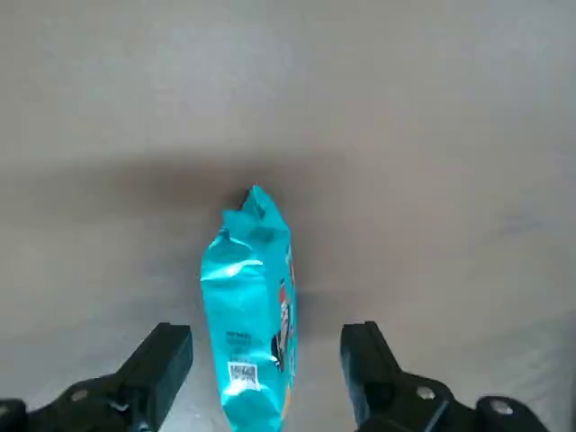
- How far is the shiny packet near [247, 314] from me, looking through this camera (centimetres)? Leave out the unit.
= 15.2
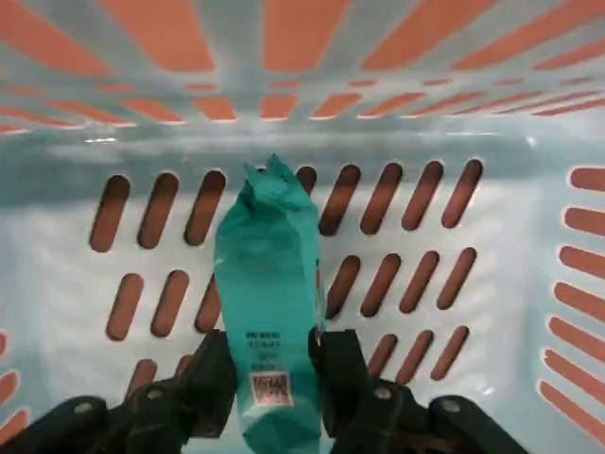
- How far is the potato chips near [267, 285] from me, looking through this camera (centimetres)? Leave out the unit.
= 10.9
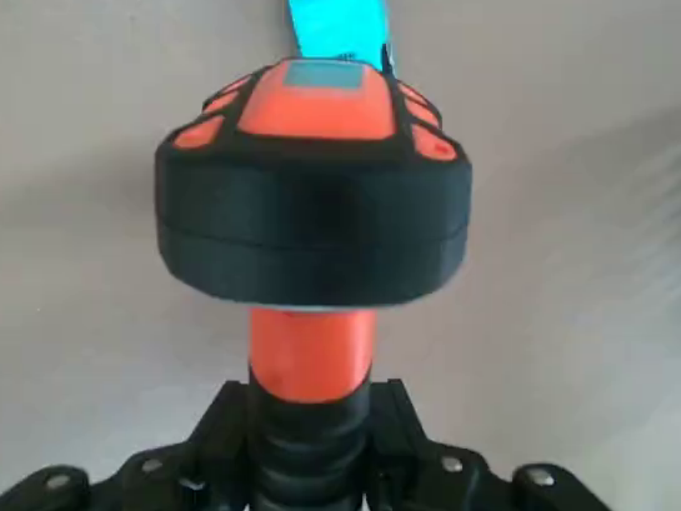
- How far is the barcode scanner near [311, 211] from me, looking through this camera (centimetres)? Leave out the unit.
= 6.9
